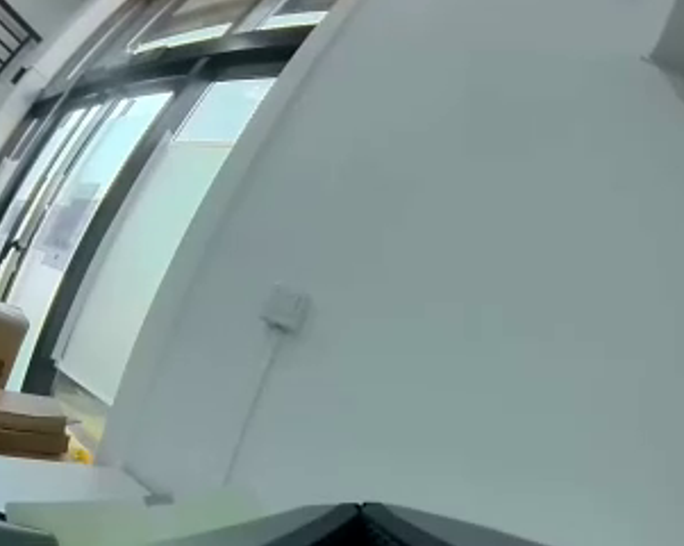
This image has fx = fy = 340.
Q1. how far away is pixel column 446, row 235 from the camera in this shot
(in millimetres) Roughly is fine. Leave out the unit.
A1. 723

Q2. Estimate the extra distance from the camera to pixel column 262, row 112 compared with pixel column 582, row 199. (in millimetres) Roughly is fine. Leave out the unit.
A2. 365

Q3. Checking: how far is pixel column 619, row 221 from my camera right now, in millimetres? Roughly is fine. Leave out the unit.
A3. 635

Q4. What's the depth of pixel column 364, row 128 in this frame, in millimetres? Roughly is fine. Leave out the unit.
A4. 917

